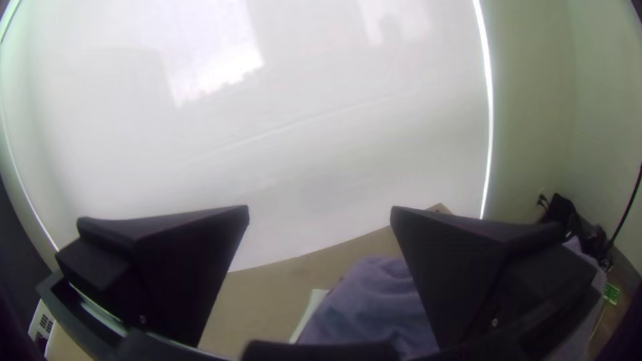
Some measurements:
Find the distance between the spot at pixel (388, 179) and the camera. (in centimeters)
I'd say 53 cm.

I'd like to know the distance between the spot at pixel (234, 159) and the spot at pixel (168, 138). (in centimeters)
Best guess: 16 cm.

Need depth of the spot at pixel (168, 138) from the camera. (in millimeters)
About 405 mm.

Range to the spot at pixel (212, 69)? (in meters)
Depth: 0.38 m.

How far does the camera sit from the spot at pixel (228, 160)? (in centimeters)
I'd estimate 45 cm.

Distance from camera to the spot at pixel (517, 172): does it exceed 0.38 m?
yep

